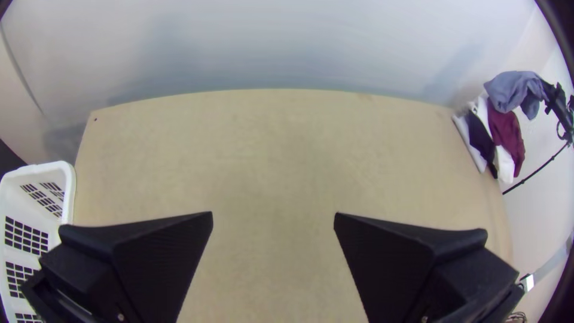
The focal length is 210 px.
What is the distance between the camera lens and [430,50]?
42.5 centimetres

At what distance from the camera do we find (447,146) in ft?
1.333

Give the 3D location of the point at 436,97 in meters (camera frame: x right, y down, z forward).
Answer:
(0.695, -0.287, 0.633)

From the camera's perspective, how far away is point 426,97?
0.628m

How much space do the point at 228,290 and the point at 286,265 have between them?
0.079m

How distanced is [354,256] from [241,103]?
1.047 feet

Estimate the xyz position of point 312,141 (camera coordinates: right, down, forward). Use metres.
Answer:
(0.065, -0.039, 0.332)

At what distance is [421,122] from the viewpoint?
1.384 feet

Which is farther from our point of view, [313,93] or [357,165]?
[313,93]

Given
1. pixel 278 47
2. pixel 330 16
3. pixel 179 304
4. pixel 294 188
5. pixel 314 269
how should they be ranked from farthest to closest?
pixel 278 47 > pixel 330 16 > pixel 294 188 > pixel 314 269 > pixel 179 304

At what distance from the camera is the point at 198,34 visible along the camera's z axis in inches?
13.71

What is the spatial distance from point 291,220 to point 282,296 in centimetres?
10.2

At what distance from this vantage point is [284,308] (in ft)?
0.695

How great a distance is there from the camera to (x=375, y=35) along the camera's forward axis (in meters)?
0.396

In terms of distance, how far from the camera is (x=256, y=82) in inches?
19.50

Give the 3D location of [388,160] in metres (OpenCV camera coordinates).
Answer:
(0.218, -0.009, 0.343)

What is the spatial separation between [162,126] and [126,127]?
0.075m

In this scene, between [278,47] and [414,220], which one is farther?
[278,47]

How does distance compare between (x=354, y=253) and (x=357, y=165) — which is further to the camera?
(x=357, y=165)

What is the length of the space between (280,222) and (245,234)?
0.048 metres

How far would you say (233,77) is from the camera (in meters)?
0.468

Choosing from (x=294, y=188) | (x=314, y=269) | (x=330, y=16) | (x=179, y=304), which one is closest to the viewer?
(x=179, y=304)

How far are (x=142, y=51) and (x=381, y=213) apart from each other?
56.9 centimetres
